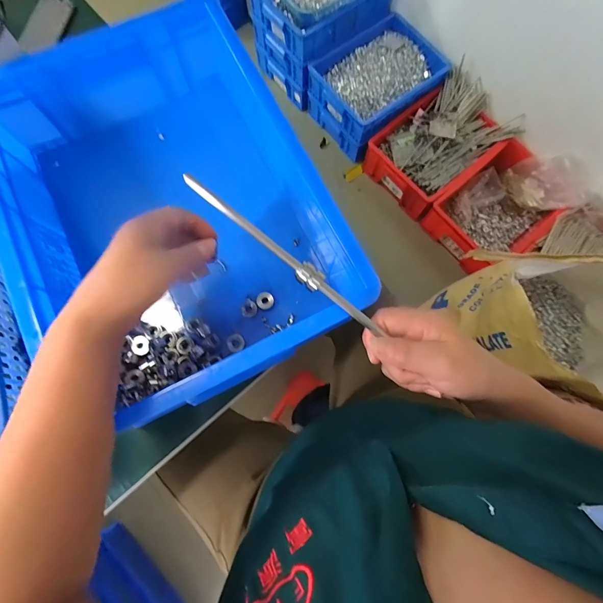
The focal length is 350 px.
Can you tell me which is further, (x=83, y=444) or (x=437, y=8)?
(x=437, y=8)

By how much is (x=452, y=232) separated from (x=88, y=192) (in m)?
1.059

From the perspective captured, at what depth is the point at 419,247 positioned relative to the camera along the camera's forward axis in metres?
1.310

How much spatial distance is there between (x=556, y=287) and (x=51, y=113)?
1080mm

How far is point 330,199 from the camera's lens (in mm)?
338

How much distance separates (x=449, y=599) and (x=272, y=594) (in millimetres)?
99

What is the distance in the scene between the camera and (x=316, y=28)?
117.3 cm

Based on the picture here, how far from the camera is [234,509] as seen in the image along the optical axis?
0.494m

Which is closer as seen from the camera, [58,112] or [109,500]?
[109,500]

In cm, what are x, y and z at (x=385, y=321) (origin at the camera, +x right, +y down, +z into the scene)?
(7.2, 1.7, 29.7)

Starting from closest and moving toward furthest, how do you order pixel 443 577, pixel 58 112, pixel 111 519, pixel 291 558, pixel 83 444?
pixel 443 577 < pixel 291 558 < pixel 83 444 < pixel 58 112 < pixel 111 519

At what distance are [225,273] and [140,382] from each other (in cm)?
15.3

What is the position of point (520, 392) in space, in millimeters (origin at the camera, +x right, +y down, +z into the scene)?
(178, 74, 280)

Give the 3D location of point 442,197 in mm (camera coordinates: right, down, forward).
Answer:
(513, -379, 1256)

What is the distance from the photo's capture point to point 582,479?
21.1 cm

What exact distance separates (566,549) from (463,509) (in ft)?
0.151

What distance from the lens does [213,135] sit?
48.3 cm

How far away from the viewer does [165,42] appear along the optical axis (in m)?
0.414

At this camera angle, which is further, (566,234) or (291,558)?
(566,234)

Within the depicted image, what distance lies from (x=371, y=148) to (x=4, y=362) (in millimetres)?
1216

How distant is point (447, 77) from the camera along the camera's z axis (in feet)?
4.256

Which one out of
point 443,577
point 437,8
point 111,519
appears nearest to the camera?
point 443,577

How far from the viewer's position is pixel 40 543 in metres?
0.220
